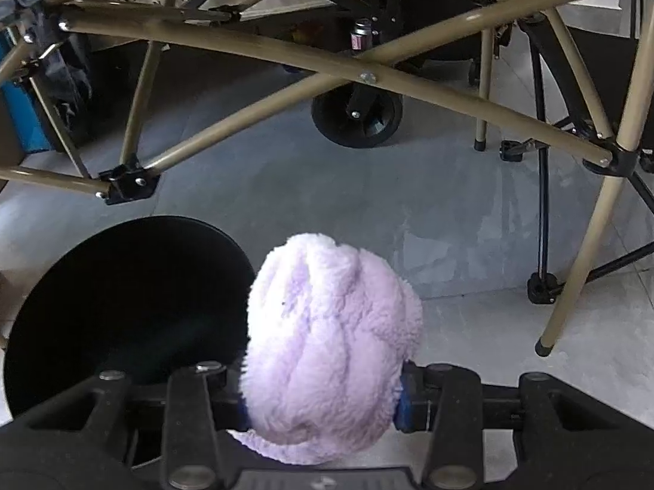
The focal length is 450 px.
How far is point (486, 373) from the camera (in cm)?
50.8
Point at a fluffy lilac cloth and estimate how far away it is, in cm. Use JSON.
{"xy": [335, 322], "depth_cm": 10.4}
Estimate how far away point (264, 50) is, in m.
0.242
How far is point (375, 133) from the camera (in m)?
0.791
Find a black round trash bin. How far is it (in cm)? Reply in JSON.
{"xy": [149, 298], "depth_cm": 41.4}
